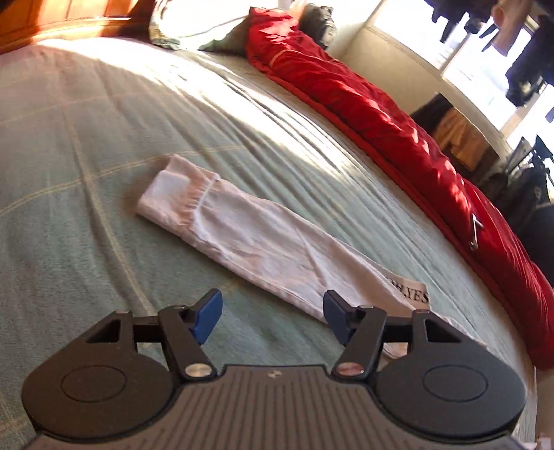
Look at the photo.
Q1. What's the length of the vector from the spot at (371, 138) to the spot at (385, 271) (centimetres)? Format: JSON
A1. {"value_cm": 45.9}

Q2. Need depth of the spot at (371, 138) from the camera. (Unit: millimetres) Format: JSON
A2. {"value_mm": 644}

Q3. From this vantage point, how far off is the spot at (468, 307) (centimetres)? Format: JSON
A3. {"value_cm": 41.6}

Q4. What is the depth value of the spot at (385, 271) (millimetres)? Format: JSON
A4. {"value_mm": 330}

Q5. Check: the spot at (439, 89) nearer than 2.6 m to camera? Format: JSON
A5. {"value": true}

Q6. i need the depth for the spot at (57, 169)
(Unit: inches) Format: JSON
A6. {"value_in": 6.9}

